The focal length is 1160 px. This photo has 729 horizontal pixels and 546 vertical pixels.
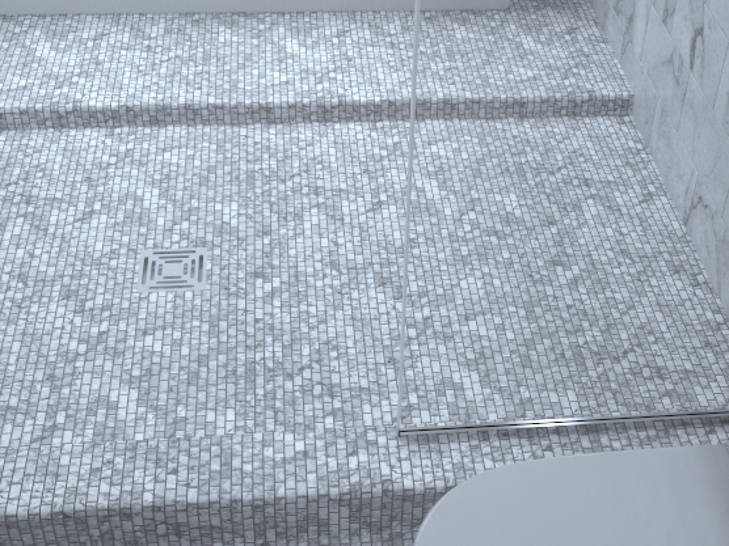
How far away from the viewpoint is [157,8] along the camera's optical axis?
4.28 metres

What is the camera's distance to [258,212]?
3718 millimetres

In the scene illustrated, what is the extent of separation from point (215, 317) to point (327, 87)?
1.03 meters

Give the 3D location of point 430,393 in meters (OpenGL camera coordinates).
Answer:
(0.21, -0.37, -3.60)

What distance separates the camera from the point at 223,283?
11.6ft

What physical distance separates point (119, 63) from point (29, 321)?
1.06 meters

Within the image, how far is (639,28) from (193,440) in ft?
7.74

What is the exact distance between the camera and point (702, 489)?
148 centimetres

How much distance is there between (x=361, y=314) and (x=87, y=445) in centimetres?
89

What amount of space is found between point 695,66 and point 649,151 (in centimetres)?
38

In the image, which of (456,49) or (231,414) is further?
(456,49)

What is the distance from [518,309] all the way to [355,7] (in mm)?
1392

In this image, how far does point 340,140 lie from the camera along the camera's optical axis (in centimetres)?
399

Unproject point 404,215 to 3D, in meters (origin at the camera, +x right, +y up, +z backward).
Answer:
(0.13, 0.19, -3.84)

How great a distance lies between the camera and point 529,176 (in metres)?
4.11

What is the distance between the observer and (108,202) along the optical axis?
145 inches

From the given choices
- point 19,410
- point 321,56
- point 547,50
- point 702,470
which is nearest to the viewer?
point 702,470

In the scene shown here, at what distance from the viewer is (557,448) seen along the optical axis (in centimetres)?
200

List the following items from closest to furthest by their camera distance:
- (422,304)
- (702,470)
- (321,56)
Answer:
(702,470)
(422,304)
(321,56)

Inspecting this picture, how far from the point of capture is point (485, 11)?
4558 mm

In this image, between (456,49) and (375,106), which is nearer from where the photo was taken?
(375,106)

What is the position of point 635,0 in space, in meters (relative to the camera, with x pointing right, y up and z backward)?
(1.05, 1.06, -4.43)

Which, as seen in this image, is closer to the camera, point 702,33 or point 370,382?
point 370,382
